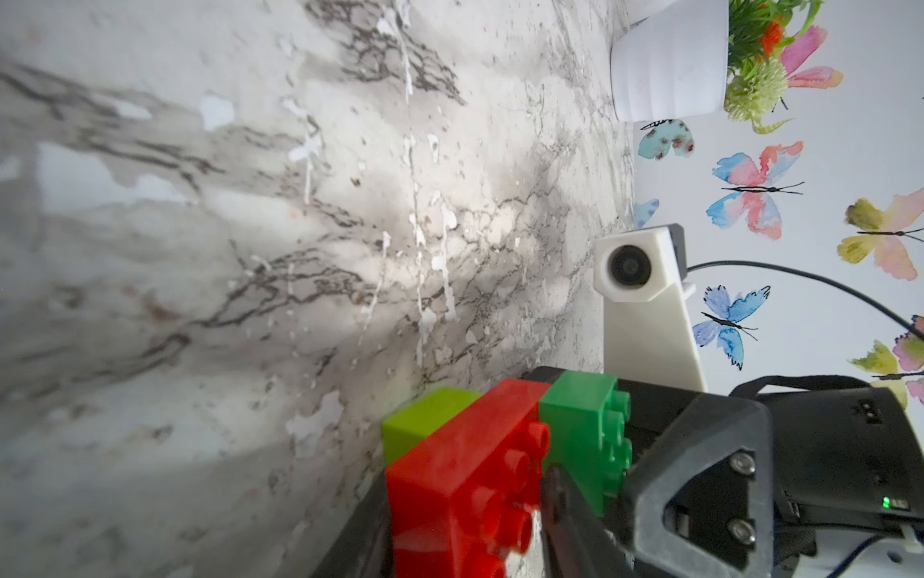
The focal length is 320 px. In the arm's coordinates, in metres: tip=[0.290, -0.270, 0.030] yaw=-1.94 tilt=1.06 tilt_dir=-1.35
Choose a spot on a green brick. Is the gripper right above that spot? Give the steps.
Green brick: pixel (582, 408)
Spot straight below the gripper: (416, 461)
Error right in the image ≈ 0.021 m
Error up in the image ≈ 0.018 m
Image right, in the arm's axes = (cos(yaw), sin(yaw)) = (cos(-1.94), sin(-1.94)) = (-0.361, -0.933)
Image up, in the arm's axes = (-sin(yaw), cos(yaw)) = (0.933, -0.361)
Move = error right × image right + error up × image up = 0.021 × (-0.361, -0.933) + 0.018 × (0.933, -0.361) = (0.009, -0.026) m
Goal = tip + move = (0.290, -0.270) + (0.009, -0.026) = (0.299, -0.296) m
Length of the move = √(0.009² + (-0.026)²) = 0.028 m
Lined up (within 0.02 m)? 0.028 ≥ 0.02, so no
